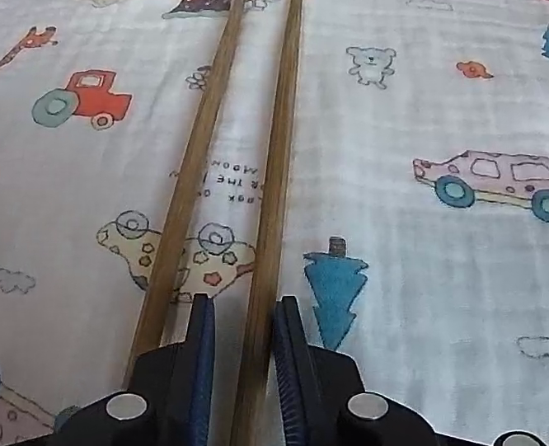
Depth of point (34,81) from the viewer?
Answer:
around 20.5 centimetres
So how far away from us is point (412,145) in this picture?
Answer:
around 16.5 centimetres
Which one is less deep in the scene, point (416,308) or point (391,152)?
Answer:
point (416,308)
